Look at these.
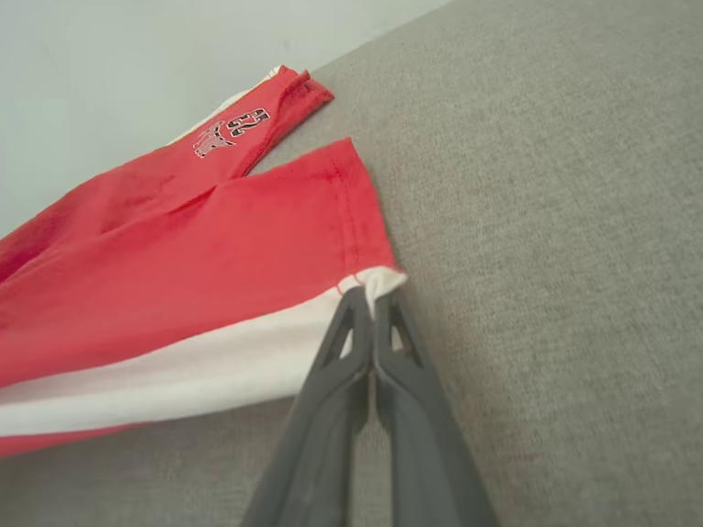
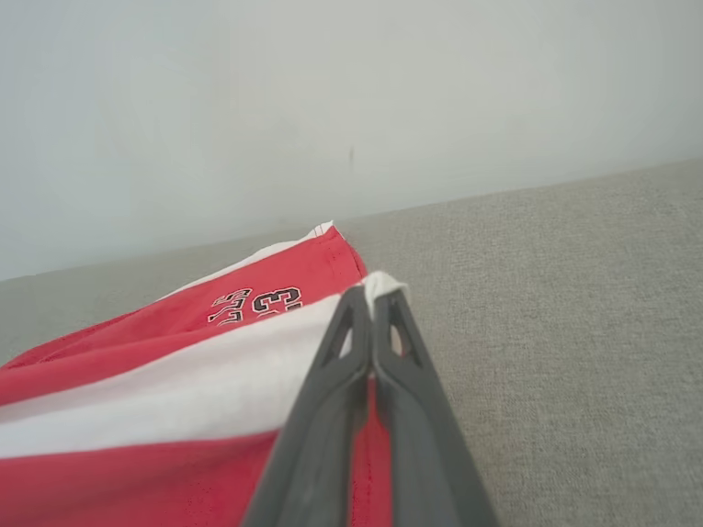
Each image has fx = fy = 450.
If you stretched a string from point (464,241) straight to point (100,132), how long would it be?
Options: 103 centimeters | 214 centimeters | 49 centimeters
49 centimeters
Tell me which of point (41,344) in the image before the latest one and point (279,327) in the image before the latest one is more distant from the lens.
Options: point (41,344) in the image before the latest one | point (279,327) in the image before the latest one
point (41,344) in the image before the latest one
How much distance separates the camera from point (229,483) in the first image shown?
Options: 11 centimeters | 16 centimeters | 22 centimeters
16 centimeters
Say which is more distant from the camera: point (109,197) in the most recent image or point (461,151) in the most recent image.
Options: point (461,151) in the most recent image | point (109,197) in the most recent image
point (109,197) in the most recent image
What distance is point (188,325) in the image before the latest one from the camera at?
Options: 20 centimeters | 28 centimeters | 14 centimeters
20 centimeters
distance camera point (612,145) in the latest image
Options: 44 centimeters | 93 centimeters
44 centimeters
